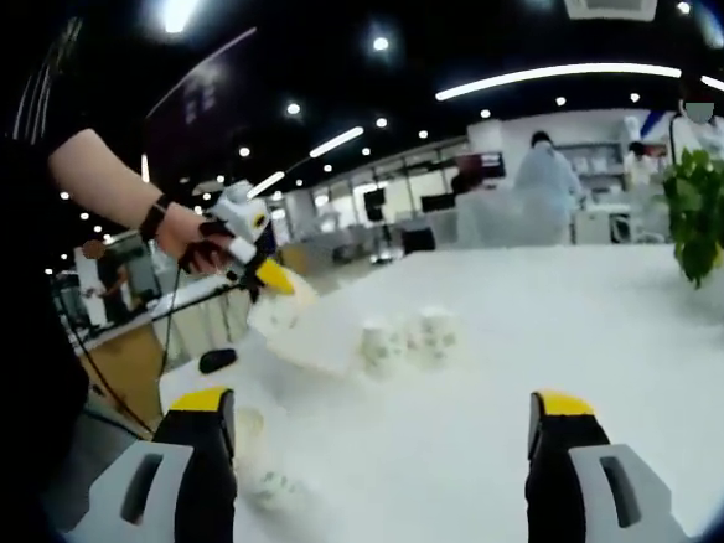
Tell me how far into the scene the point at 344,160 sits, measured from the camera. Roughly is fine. 520 centimeters
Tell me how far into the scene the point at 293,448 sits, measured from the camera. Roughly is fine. 25 centimeters
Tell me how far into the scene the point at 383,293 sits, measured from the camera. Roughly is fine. 77 centimeters
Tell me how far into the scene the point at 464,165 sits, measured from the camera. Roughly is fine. 261 centimeters
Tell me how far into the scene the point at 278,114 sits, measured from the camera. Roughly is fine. 328 centimeters
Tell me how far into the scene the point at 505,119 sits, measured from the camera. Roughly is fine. 382 centimeters
